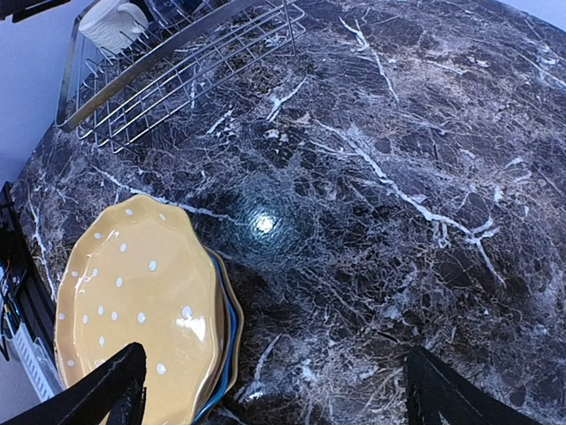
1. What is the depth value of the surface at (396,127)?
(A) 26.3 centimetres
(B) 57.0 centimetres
A
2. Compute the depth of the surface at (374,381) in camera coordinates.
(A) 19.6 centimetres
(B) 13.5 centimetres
A
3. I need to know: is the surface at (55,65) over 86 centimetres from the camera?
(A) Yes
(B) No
B
